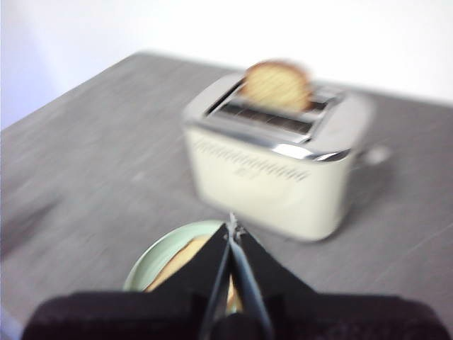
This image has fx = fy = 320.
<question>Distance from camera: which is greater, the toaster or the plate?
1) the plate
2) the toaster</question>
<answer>1</answer>
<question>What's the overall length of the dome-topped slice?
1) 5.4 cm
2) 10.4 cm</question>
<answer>2</answer>
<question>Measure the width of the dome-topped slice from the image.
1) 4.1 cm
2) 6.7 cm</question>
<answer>2</answer>
